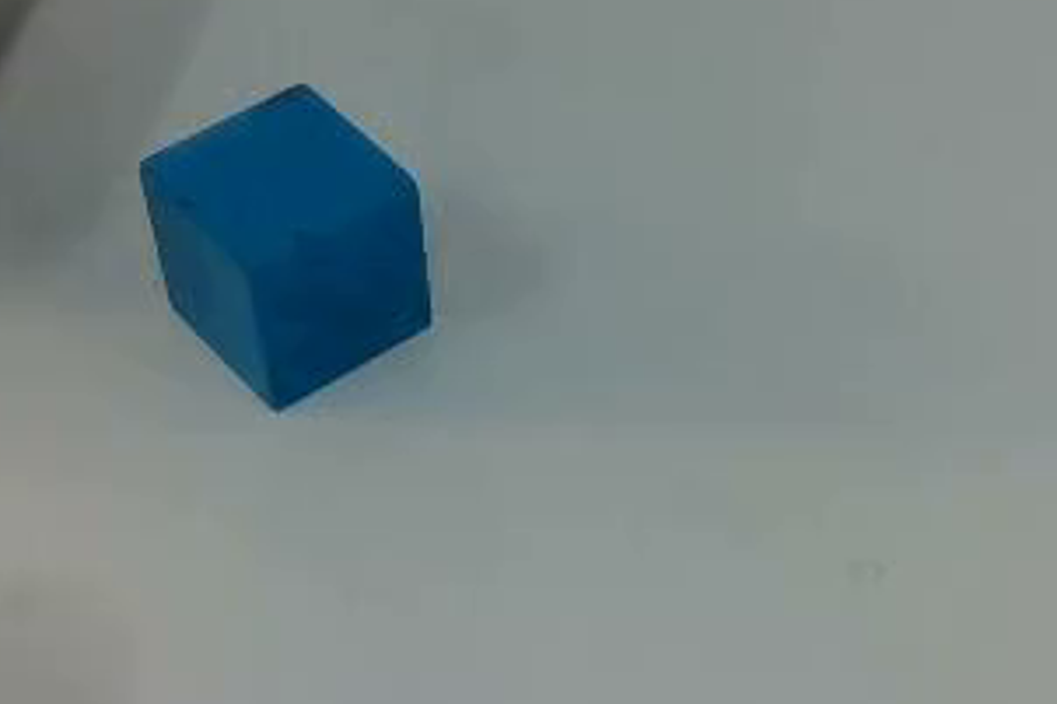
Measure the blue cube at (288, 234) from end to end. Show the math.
Physical span ≈ 6.7 cm
Opposite edges: (231, 120), (355, 367)
Apparent span = √((355 - 231)² + (367 - 120)²) = 276 px
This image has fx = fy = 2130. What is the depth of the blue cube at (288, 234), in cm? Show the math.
Depth = focal length × physical span / apparent span = 2130 × 6.7 / 276 = 51.7 cm
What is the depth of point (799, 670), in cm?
46.9
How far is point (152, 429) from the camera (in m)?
0.52
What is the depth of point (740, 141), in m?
0.58
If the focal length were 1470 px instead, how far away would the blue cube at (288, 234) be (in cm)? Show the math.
Depth = focal length × physical span / apparent span = 1470 × 6.7 / 276 = 35.7 cm
